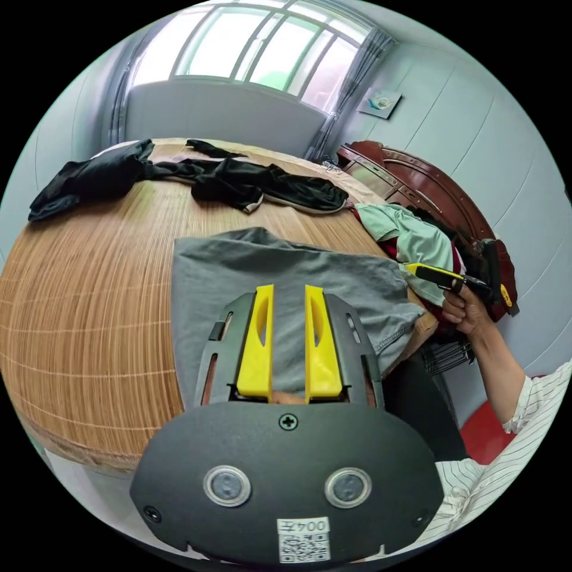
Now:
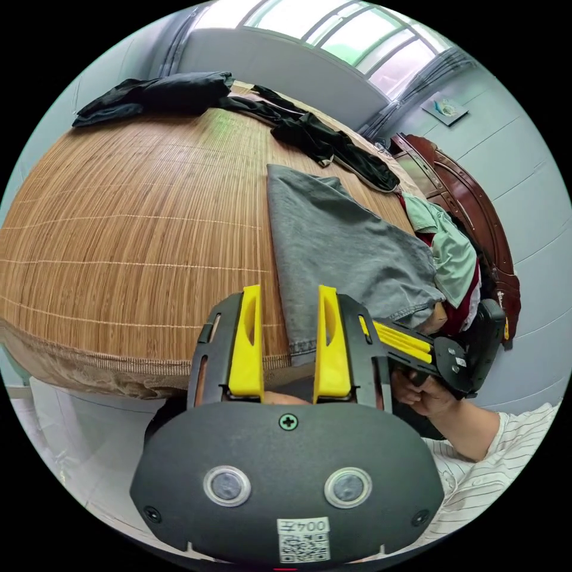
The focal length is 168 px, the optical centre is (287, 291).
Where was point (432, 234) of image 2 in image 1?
[395, 238]
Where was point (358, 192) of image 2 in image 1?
[295, 227]
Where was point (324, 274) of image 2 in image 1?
hidden
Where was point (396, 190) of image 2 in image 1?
[347, 205]
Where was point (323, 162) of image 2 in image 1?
[248, 208]
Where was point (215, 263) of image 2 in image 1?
[127, 368]
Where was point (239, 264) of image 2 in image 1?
[145, 366]
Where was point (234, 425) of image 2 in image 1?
on the gripper
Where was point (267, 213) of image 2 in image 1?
[171, 299]
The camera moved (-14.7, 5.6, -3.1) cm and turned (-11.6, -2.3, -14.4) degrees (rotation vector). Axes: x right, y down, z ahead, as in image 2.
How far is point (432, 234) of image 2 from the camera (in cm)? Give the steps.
Same point in image 1: (395, 238)
Lens distortion: too large to triangulate
Depth by eye ≈ 66.1 cm
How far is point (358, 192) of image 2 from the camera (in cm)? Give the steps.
Same point in image 1: (295, 227)
Lens distortion: too large to triangulate
Depth by eye ≈ 52.9 cm
